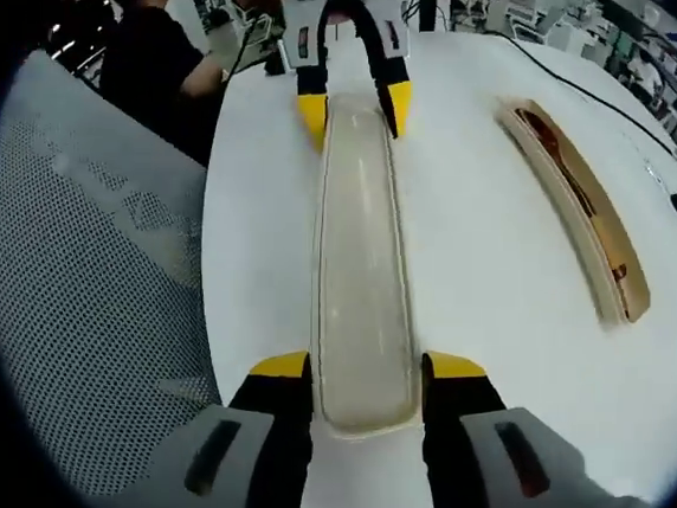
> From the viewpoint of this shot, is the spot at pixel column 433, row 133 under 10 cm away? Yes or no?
no
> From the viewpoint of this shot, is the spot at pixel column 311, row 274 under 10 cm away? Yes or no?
no
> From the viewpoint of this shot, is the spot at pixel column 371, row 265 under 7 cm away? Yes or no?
no
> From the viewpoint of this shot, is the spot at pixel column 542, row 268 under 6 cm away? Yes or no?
no
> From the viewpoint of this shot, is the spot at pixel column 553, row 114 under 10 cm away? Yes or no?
no
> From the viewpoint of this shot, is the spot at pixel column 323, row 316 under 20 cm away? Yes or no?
yes
